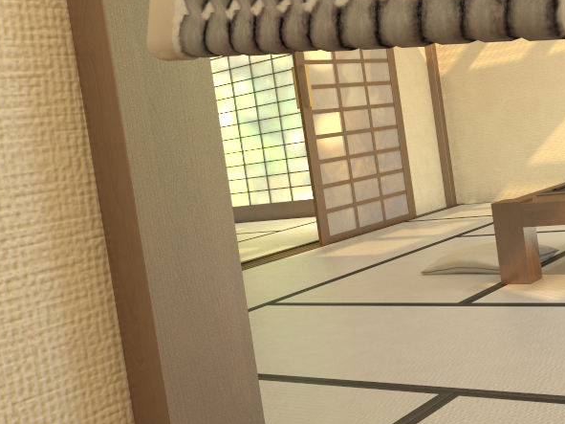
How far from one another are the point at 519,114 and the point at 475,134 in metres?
0.44

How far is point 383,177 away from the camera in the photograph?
675 centimetres

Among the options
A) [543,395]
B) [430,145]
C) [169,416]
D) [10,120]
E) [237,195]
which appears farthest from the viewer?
[237,195]

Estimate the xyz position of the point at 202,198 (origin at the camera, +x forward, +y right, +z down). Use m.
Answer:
(1.24, -0.12, -0.02)

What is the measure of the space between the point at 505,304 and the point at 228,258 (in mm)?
2178

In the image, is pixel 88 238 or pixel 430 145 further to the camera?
pixel 430 145

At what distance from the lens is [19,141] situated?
1.10m

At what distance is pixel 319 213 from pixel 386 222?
0.87m

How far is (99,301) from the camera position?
1.18 meters

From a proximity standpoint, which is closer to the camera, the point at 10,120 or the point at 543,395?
the point at 10,120

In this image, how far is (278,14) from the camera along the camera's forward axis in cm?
38

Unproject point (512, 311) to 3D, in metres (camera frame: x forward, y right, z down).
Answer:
(3.09, 0.84, 0.36)

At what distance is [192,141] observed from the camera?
1235 mm

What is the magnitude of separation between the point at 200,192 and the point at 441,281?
282 centimetres

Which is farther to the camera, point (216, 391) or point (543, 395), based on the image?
point (543, 395)

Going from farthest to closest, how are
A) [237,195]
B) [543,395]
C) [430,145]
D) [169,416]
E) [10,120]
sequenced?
[237,195] → [430,145] → [543,395] → [169,416] → [10,120]

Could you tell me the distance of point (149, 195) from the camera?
3.82 ft

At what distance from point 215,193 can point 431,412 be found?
1108mm

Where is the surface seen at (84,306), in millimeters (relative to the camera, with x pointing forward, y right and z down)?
(1160, -271, 129)

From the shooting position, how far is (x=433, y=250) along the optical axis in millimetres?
4964

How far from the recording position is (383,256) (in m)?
4.99

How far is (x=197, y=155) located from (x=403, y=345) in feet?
5.79

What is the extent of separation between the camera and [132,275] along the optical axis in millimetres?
1168
